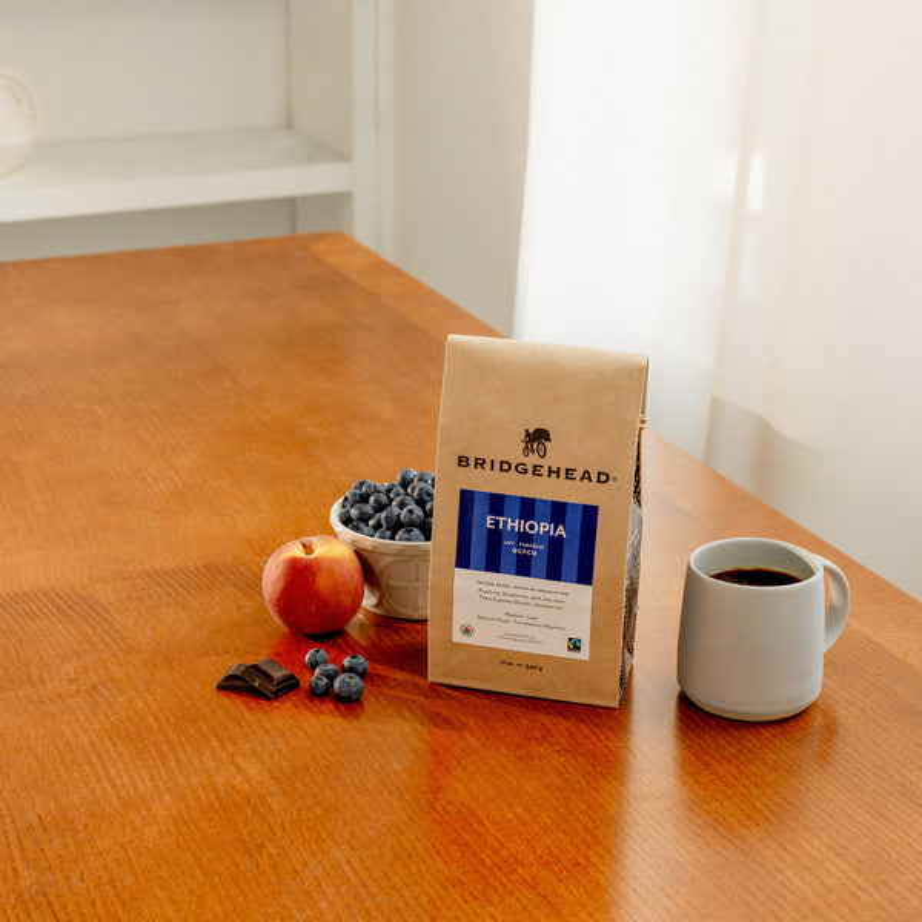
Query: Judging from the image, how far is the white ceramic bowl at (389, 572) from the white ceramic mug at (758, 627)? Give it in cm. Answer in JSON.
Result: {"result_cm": 26}
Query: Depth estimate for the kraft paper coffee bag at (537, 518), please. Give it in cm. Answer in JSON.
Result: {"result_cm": 123}
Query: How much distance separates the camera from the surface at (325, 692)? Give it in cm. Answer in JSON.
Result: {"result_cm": 127}
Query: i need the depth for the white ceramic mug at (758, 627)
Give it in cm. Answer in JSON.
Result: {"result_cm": 120}
